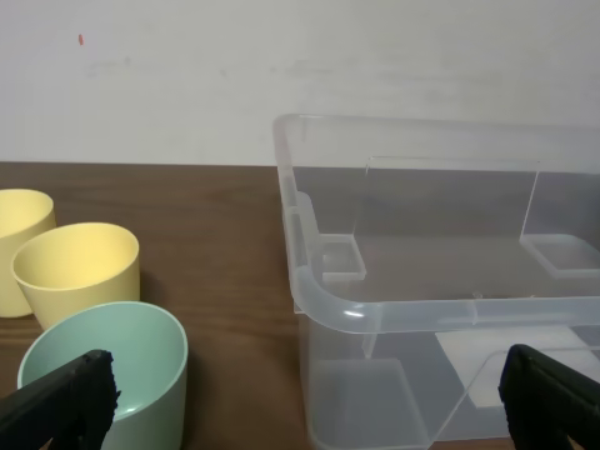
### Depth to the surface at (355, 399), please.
About 20.7 centimeters.

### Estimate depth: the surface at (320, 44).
About 51.7 centimeters.

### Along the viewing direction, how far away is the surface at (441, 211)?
About 43.9 centimeters.

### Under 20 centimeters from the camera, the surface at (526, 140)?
Nope.

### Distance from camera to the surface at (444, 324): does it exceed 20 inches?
Nope.

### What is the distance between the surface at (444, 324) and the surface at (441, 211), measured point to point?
About 29.1 centimeters.

